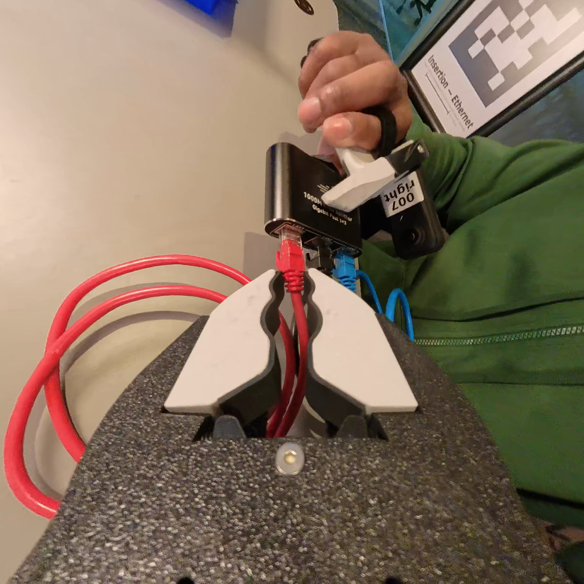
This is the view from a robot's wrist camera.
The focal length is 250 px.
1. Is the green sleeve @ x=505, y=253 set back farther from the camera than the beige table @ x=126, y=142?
yes
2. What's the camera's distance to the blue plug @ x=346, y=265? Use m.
~0.163 m
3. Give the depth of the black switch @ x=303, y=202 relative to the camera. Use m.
~0.140 m
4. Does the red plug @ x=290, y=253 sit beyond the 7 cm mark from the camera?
yes
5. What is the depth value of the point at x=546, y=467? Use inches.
~8.9 in
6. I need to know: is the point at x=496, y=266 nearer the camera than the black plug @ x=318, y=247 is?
no
